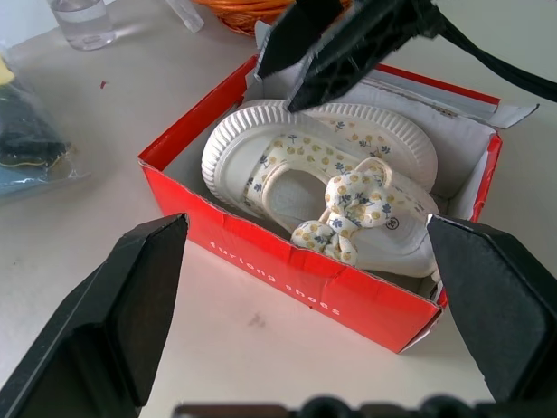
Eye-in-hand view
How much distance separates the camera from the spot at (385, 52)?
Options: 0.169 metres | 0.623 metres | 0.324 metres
0.169 metres
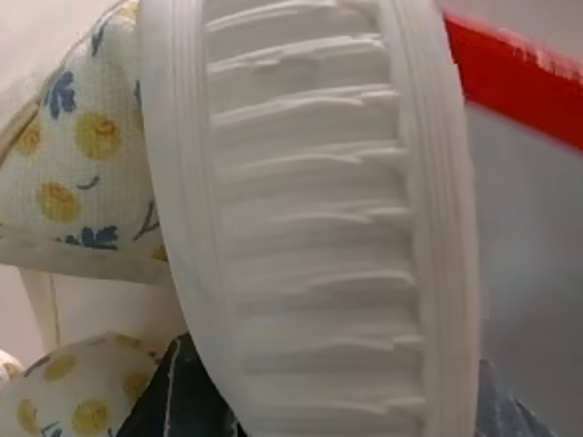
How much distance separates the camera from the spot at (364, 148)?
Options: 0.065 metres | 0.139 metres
0.065 metres
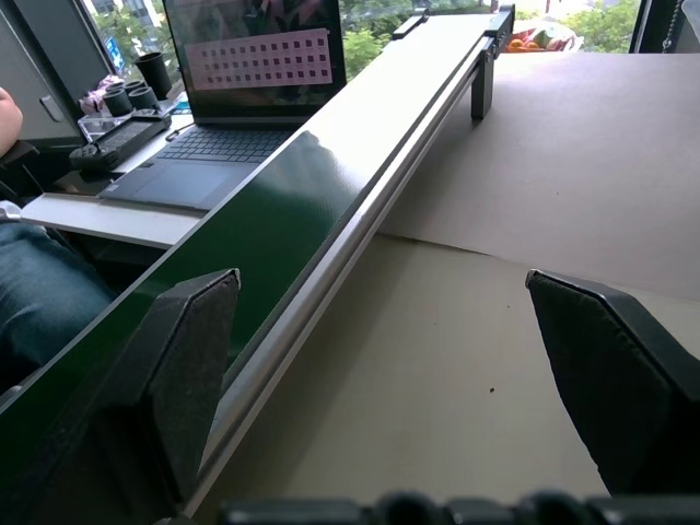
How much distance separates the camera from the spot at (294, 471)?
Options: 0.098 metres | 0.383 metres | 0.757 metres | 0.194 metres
0.194 metres
